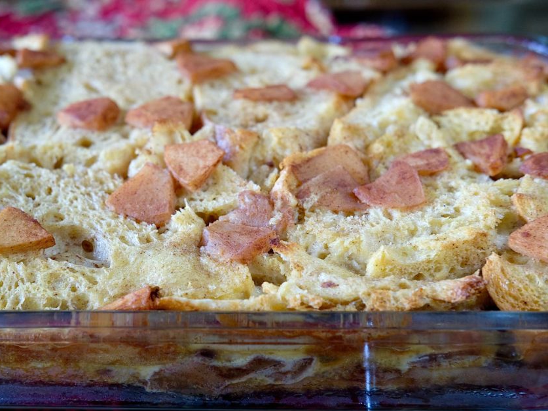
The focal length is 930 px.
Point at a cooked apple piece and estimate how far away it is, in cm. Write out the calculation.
Position in the image: (327, 163)
Endpoints: (281, 163), (365, 165)
Apparent size = sqrt((365 - 281)^2 + (165 - 163)^2) = 84 px
Real size ≈ 3.3 cm
Depth = focal length * real size / apparent size = 930 * 3.3 / 84 = 36.5 cm
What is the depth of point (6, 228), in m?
0.339
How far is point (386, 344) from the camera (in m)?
0.305
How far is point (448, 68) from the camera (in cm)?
45.6
